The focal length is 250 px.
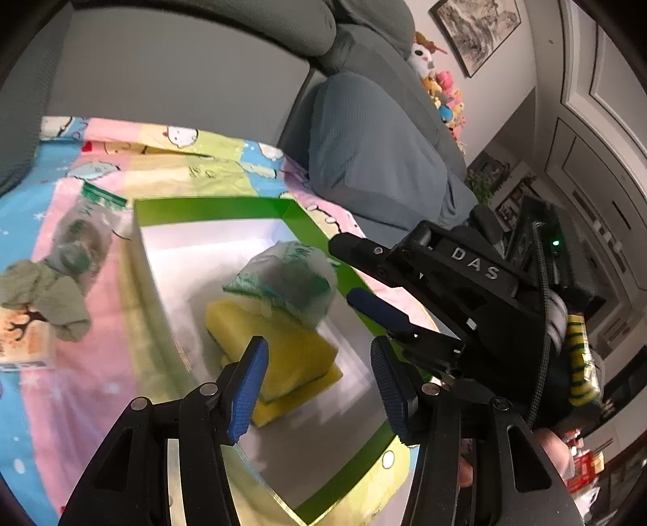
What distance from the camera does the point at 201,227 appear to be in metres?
0.245

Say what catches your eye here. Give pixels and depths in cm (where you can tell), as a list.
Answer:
- cartoon-print cloth (101, 384)
- green-rimmed white box (210, 211): 23.8 cm
- clear plastic bag (282, 278)

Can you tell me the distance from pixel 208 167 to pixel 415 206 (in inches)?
25.51

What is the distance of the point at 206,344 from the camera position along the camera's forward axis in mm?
198

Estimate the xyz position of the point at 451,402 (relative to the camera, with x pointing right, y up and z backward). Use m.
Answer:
(0.041, -0.039, -0.063)

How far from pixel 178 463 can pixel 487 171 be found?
16.395 ft

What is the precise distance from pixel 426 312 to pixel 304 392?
357 millimetres

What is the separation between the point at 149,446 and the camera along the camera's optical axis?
0.154 ft

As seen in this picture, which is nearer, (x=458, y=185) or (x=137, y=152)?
(x=137, y=152)

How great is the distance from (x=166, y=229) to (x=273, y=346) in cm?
16.1

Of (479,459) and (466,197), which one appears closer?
(479,459)

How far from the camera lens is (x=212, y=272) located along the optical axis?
0.255 metres

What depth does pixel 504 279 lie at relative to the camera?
0.248ft

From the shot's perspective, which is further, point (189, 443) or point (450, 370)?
point (450, 370)

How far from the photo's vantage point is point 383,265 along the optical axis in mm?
120

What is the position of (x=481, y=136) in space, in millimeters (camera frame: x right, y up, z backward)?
(1291, 1122, -1448)

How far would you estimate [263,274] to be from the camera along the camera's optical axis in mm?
167

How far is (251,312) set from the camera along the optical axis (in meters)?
0.182
